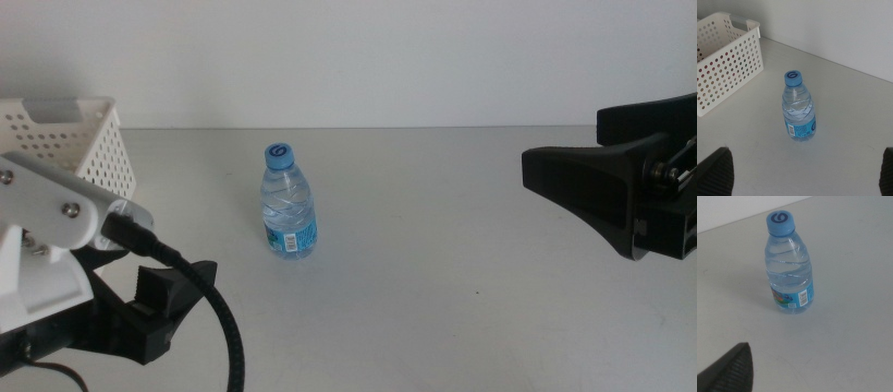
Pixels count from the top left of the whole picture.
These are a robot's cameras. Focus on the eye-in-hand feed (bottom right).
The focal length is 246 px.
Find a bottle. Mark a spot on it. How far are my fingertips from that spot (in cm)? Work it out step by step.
Where the fingertips would meet: at (832, 354), depth ≈ 11.9 cm
Bottle: at (788, 264), depth ≈ 30.8 cm
Ahead = object depth − fingertip depth = 30.8 − 11.9 = 18.9 cm
Right of the fingertips ≈ -4.8 cm
Down from the fingertips ≈ -6.7 cm
Straight-line distance = √(ahead² + right² + down²) = √(18.9² + (-4.8)² + (-6.7)²) = 20.6 cm
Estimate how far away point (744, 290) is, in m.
0.427
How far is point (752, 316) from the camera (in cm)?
39.2
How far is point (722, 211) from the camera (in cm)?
51.8
